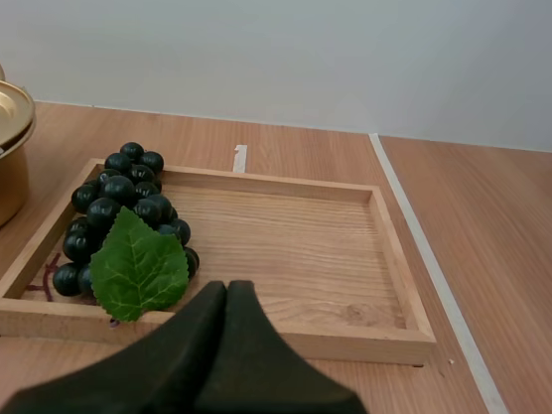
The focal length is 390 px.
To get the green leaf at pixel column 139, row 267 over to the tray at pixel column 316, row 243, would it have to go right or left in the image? right
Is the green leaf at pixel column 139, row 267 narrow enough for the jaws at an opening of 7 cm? yes
